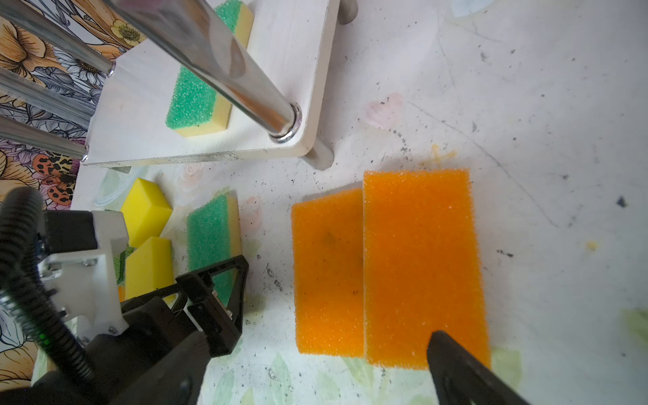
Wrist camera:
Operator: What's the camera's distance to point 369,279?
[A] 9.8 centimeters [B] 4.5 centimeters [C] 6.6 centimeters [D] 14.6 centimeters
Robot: [D]
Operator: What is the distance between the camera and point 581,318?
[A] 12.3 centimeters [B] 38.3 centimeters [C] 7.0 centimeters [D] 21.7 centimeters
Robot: [A]
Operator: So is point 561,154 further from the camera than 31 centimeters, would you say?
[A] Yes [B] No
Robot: [B]
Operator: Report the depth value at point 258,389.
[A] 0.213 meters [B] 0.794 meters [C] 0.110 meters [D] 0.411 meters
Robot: [A]
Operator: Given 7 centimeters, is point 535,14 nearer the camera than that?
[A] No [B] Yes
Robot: [A]
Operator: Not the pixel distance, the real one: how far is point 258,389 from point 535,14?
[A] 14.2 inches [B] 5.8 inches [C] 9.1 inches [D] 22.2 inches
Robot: [A]
